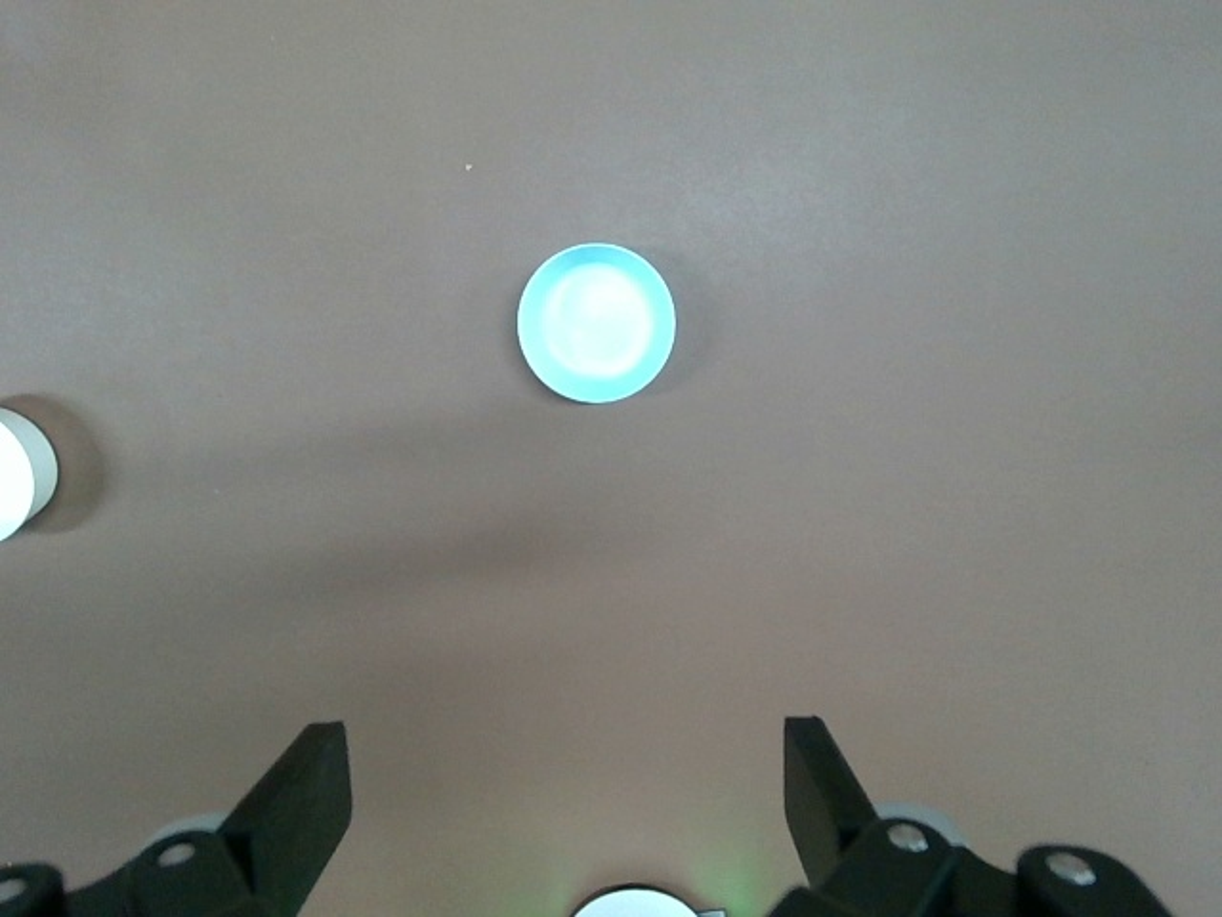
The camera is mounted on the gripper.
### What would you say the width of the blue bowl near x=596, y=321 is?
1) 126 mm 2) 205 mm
1

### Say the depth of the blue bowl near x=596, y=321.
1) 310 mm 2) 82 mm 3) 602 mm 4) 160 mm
3

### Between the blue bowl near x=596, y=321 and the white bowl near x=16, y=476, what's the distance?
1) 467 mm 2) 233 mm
1

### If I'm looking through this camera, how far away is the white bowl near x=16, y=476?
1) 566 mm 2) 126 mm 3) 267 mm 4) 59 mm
1

